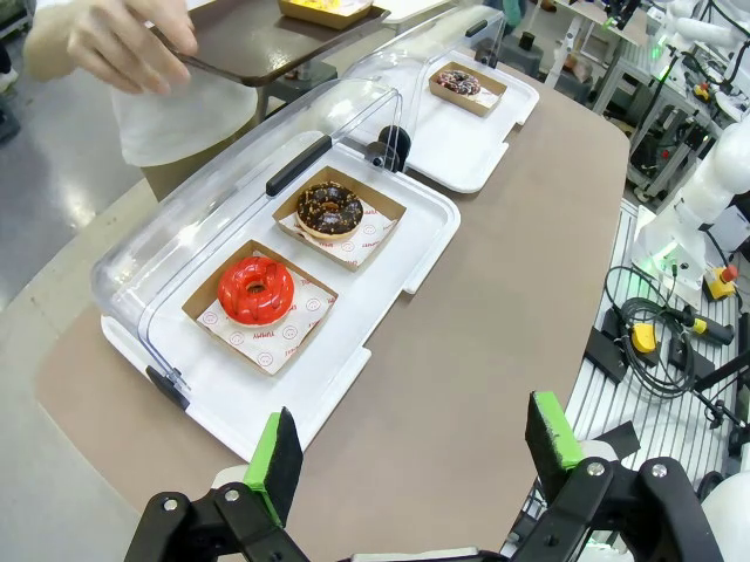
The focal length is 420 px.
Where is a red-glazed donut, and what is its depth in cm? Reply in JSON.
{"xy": [256, 287], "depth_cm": 49.8}
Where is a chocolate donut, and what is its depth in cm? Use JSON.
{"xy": [329, 211], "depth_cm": 57.4}
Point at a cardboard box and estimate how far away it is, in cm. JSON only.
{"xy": [490, 84], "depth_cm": 84.8}
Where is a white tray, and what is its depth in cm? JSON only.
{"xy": [232, 398], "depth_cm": 44.9}
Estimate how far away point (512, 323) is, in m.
0.56
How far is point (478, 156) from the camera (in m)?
0.72
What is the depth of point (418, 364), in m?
0.51
